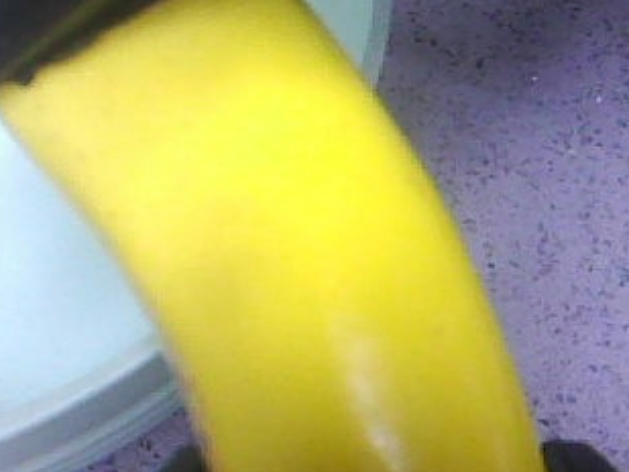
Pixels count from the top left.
Input: Compute the depth of the point at 353,173 in camera coordinates. Round it.
Output: The point at 353,173 is at a depth of 0.10m.
Input: Estimate the true distance between the point at 568,263 and the point at 78,68. Round it.
Output: The 3D distance between the point at 568,263 and the point at 78,68 comes to 0.18m.
Input: Range to the point at 579,247? Round it.
Output: The range from the camera to the point at 579,247 is 0.26m.
Input: the point at 222,116 vs the point at 19,424, which is further away
Output: Measured from the camera, the farther of the point at 222,116 and the point at 19,424 is the point at 19,424.
Input: Is the point at 78,68 more distant from the camera than 0.18m?
Output: no
Input: Tell which is farther away: the point at 568,263 or the point at 283,114.
Output: Of the pair the point at 568,263 and the point at 283,114, the one farther out is the point at 568,263.
Input: How far from the point at 283,114 is the point at 353,173? Round it.
Output: Between the point at 353,173 and the point at 283,114, the distance is 0.01m.
Input: how far is the point at 19,424 from the point at 579,247 in real life
Round it.
Output: A string stretched from the point at 579,247 to the point at 19,424 would measure 0.17m.
